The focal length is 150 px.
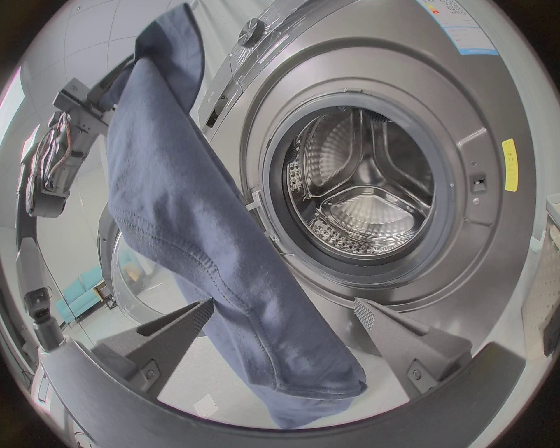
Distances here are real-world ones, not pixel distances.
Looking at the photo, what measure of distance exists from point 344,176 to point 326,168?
0.07 meters

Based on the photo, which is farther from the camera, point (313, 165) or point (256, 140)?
point (313, 165)

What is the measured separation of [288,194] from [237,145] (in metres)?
0.16

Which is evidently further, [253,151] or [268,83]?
[253,151]

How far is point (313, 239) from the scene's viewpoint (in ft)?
1.21

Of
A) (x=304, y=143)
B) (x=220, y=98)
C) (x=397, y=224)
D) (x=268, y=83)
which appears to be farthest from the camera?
(x=304, y=143)

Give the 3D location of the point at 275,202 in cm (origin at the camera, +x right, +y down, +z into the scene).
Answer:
(-1.2, -4.4, 33.1)

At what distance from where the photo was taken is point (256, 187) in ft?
1.11

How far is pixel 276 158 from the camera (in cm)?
27.9

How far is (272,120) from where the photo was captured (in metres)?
0.23

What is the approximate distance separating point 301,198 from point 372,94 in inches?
18.20

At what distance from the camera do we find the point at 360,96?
0.13m

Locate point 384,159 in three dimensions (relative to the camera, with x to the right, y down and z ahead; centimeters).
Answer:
(28.9, -17.8, 35.5)

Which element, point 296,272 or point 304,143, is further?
point 304,143

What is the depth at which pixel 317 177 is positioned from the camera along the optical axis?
1.808 feet

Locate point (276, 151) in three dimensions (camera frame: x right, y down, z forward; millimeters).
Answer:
(-7, -130, 262)

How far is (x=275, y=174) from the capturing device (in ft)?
1.02

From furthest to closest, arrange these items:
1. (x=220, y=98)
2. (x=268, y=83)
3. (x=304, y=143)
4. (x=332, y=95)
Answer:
(x=304, y=143) > (x=220, y=98) > (x=268, y=83) > (x=332, y=95)

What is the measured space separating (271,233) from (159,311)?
36.3 cm

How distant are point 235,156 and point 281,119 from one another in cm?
15.4

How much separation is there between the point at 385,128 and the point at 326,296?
467 millimetres

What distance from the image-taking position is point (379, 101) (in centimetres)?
12.2

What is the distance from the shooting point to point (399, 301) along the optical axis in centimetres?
20.3
